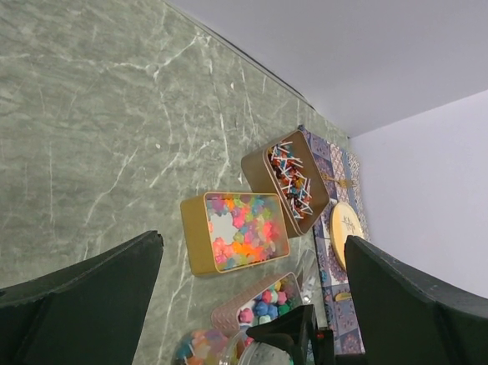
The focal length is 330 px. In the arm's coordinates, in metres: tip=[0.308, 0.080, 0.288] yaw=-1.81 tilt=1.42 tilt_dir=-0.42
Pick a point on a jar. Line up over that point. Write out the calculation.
Jar: at (198, 362)
Going straight down, the gripper lands at: (38, 299)
Offset right in the image ≈ 0.191 m
Offset up in the image ≈ -0.053 m
Image right, in the arm's axes = (cos(yaw), sin(yaw)) = (cos(-1.81), sin(-1.81)) = (-0.237, -0.972)
Image up, in the arm's axes = (-sin(yaw), cos(yaw)) = (0.972, -0.237)
Move = offset right · image right + offset up · image up = 0.191 · (-0.237, -0.972) + (-0.053) · (0.972, -0.237) = (-0.097, -0.173) m
New position = tip + move = (0.308, 0.080) + (-0.097, -0.173) = (0.211, -0.093) m
Distance to move = √((-0.097)² + (-0.173)²) = 0.198 m
Lined up already (within 0.02 m)? 0.198 ≥ 0.02, so no
